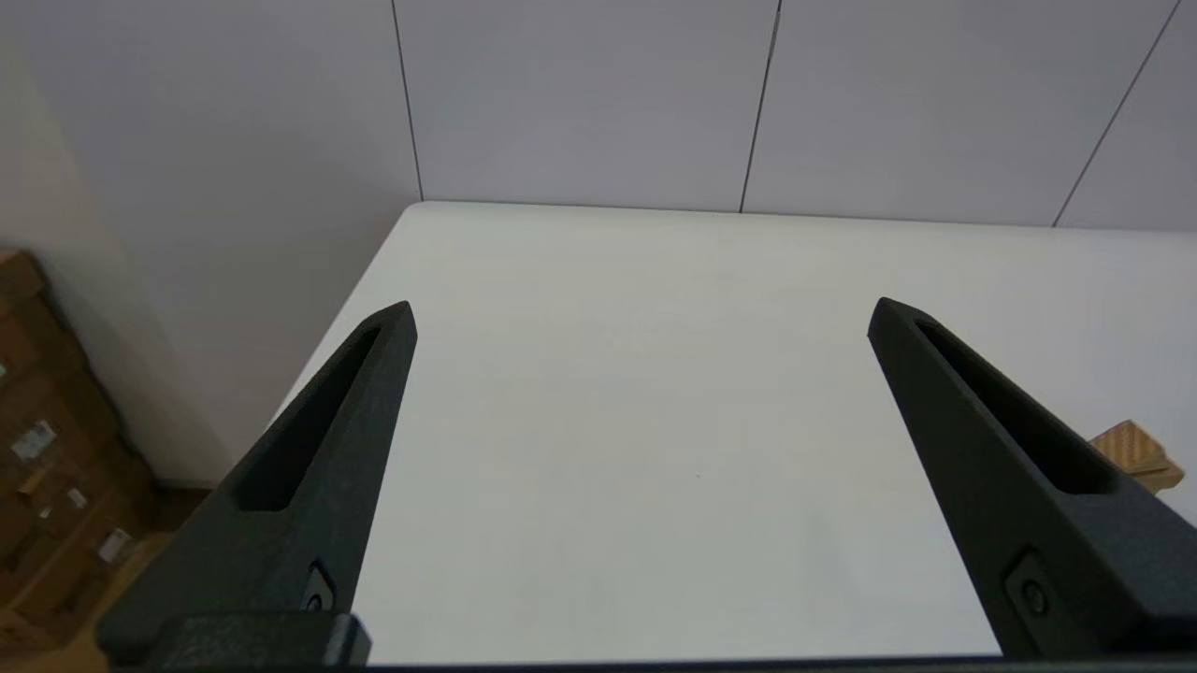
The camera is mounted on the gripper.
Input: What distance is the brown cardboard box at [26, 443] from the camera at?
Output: Roughly 0.896 metres from the viewpoint.
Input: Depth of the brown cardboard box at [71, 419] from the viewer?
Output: Depth: 0.971 metres.
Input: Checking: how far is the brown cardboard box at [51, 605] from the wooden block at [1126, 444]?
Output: 1.418 metres
